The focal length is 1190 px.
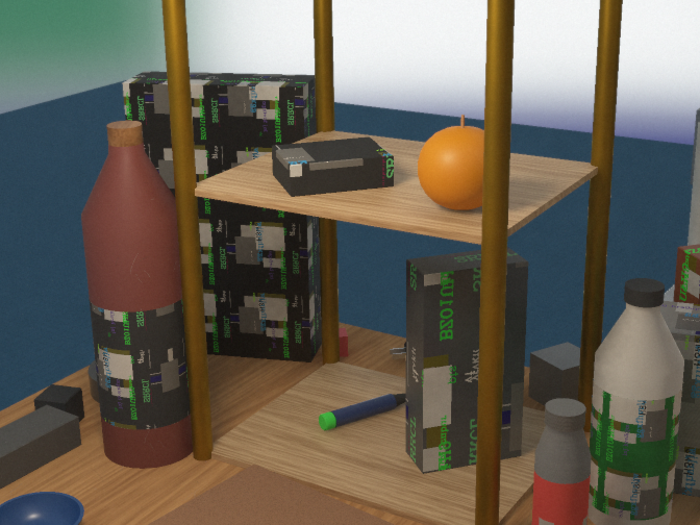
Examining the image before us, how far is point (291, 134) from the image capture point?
3.972ft

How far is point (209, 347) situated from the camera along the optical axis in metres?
1.316

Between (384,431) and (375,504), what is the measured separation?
0.127 meters

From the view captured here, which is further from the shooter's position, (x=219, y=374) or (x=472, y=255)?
(x=219, y=374)

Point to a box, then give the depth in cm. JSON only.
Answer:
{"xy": [332, 166], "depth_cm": 98.6}

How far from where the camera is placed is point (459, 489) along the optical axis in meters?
1.036

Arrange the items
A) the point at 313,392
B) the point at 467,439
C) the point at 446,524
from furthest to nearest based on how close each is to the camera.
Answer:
the point at 313,392, the point at 467,439, the point at 446,524

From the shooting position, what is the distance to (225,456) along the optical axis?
3.585 feet

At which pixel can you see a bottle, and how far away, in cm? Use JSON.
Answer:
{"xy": [136, 307], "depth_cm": 103.2}

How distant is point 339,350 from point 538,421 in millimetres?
239

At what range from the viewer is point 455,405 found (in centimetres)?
104.7

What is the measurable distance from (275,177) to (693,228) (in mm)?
1790

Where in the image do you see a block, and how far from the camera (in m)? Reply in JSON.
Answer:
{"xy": [19, 448], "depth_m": 1.063}

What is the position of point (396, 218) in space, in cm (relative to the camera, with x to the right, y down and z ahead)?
(3.6, -3.4, 92.8)

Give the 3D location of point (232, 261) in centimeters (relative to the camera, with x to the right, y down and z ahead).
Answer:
(-12.5, -0.1, 127.4)

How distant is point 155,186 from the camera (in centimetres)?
102.4

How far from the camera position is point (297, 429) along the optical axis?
1140 millimetres

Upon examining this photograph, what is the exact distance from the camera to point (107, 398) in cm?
107.4

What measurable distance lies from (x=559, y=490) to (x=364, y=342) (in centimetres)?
47.0

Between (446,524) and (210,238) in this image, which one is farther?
(210,238)
